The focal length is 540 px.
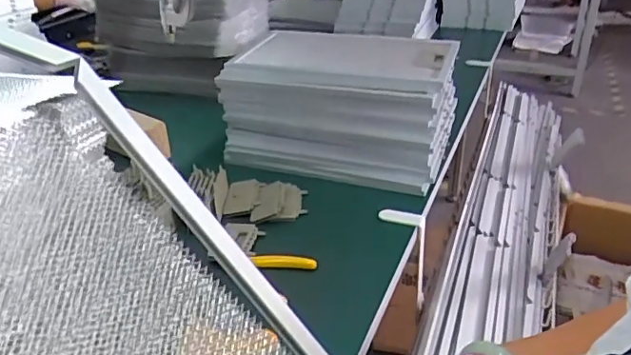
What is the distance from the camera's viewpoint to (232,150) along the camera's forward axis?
874 millimetres

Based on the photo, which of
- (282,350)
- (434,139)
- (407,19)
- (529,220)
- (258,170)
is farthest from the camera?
(407,19)

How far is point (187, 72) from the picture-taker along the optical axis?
1115 millimetres

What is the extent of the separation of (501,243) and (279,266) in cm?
45.7

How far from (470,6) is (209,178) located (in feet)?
3.697

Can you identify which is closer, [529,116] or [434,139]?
[434,139]

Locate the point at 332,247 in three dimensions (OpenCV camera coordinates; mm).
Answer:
(23, 93, 713)

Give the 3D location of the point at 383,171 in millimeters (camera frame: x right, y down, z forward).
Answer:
(102, -9, 812)

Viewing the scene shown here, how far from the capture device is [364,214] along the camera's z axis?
29.79 inches

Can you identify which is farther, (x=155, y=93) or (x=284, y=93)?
(x=155, y=93)

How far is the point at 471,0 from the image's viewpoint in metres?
1.556

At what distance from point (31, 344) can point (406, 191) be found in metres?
0.603

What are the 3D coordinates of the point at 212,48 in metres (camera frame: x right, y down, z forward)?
(-0.206, -0.259, 1.077)

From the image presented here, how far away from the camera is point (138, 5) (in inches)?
44.73

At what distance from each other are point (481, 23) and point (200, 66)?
3.010 feet

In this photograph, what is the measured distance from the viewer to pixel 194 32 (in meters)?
1.034

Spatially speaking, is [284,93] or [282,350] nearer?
[282,350]

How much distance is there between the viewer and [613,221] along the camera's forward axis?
1.099 meters

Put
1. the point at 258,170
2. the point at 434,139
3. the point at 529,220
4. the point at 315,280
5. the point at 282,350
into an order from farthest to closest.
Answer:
the point at 529,220 → the point at 258,170 → the point at 434,139 → the point at 315,280 → the point at 282,350

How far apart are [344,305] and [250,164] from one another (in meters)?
0.324

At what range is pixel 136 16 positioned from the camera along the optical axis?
1157mm

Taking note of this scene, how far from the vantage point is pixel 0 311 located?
0.905 feet

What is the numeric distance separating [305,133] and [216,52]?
1.200 ft
